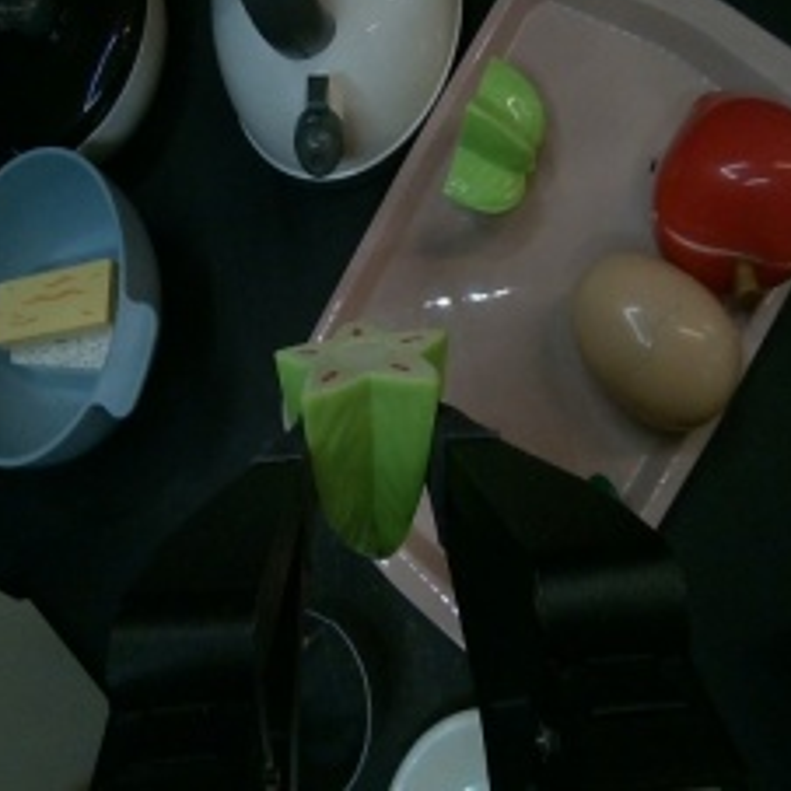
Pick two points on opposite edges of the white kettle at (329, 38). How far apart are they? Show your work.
True span ≈ 11.7 cm
Edges: (215, 38), (456, 38)
Span in the image = 456 − 215 = 241 px
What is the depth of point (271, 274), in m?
0.291
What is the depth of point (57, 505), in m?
0.305
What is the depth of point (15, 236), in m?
0.296
